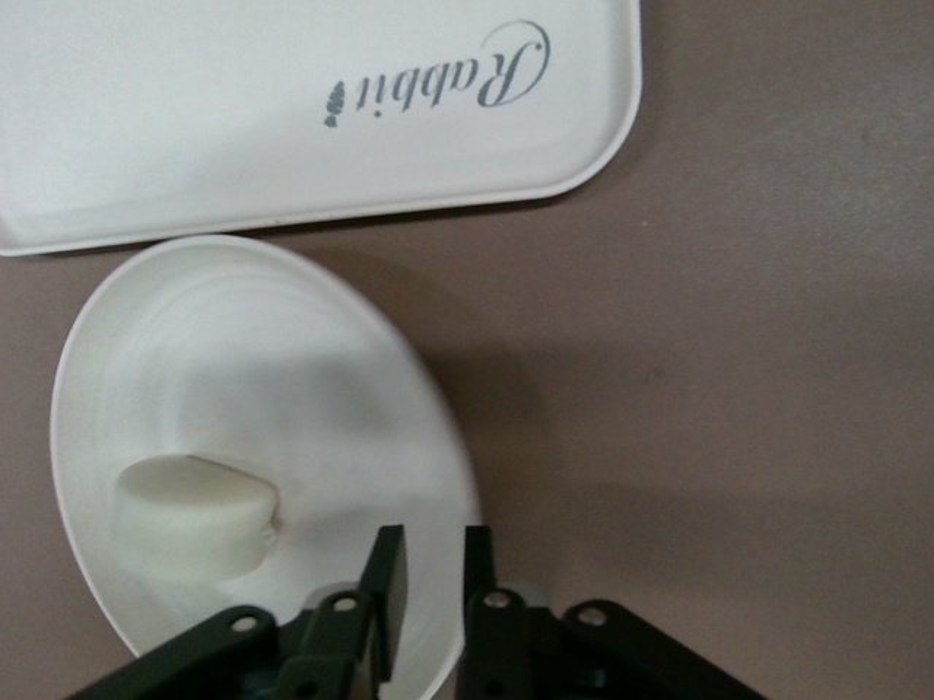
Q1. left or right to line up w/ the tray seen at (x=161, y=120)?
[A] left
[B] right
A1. A

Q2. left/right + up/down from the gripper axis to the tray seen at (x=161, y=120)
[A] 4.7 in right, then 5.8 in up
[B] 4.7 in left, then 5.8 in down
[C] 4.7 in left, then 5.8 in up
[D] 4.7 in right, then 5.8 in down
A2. C

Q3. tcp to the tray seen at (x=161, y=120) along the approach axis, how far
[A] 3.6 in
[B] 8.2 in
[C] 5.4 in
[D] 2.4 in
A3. A

